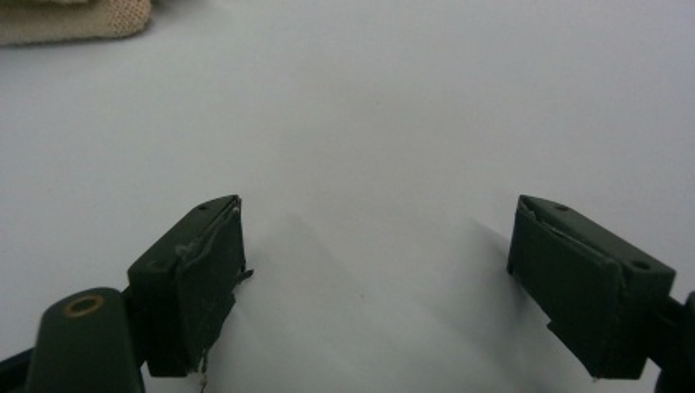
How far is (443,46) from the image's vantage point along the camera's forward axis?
0.148 meters

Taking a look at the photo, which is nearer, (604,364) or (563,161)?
(604,364)

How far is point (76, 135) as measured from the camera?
127mm

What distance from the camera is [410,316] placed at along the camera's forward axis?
3.81 inches

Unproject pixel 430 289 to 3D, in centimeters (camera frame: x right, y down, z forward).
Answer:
(2.4, 2.6, 10.0)

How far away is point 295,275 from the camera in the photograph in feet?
0.337

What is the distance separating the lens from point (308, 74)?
140 millimetres

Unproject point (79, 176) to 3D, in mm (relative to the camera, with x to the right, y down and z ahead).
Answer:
(-89, -7, 118)

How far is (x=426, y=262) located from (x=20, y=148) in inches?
5.66

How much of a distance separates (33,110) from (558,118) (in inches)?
7.67

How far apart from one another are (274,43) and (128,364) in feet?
0.443

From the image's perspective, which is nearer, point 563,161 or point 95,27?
point 563,161

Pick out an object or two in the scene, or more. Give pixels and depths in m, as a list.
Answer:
- sock (74, 20): 0.144 m

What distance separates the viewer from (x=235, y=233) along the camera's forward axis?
85 mm

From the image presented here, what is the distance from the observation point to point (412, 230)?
0.109 meters

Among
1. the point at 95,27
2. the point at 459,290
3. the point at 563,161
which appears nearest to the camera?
the point at 459,290

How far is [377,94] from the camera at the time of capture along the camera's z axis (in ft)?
0.443

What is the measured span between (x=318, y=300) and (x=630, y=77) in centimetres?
14.8
